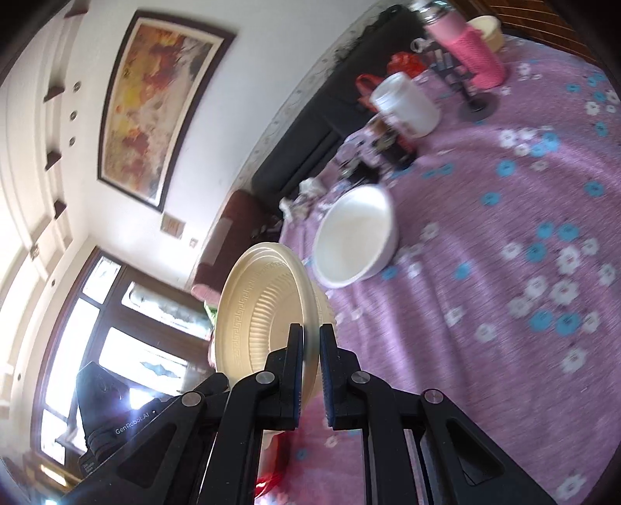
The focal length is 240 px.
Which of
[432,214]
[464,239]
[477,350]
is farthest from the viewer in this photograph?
[432,214]

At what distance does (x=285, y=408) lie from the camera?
6.9cm

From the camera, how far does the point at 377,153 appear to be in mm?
364

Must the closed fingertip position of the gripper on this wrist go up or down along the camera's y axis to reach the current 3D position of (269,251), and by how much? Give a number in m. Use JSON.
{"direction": "up", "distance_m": 0.049}

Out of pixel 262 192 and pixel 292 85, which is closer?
pixel 292 85

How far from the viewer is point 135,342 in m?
2.45

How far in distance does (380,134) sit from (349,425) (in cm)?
39.7

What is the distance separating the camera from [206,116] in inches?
57.09

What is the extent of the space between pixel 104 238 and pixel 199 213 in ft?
6.18

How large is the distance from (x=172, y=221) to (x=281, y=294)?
2623 mm

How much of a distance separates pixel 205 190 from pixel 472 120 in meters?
2.19

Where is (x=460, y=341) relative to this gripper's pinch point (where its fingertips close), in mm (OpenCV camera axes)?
(143, 32, 52)

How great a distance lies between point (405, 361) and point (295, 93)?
171.9cm

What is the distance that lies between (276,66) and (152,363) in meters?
3.43

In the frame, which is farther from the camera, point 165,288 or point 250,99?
point 165,288

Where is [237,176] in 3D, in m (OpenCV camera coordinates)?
(-0.596, -0.788, 1.896)

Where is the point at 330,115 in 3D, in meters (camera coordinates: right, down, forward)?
(0.140, -0.918, 1.215)

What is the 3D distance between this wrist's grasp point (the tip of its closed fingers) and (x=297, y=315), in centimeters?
6.4

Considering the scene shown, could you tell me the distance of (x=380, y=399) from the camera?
0.07m

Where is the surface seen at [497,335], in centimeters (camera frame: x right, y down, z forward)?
(16.5, 5.8, 15.2)

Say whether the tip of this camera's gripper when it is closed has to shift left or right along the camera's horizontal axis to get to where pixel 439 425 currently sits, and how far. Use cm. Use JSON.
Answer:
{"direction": "right", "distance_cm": 3.8}

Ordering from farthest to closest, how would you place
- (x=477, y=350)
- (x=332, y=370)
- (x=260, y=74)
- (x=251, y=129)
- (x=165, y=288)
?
(x=165, y=288) > (x=251, y=129) > (x=260, y=74) > (x=477, y=350) > (x=332, y=370)

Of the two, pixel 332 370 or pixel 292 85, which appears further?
pixel 292 85

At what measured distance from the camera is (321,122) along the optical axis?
4.177 ft

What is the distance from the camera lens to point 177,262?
9.422ft

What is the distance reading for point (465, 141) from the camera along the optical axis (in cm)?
24.9

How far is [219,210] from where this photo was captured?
2.21m
